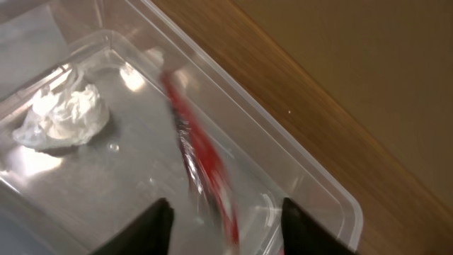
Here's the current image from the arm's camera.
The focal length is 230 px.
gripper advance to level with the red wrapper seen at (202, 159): 15.5 centimetres
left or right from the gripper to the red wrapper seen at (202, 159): left
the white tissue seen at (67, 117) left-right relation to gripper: left
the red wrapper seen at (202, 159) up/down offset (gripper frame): down: 8.0 centimetres
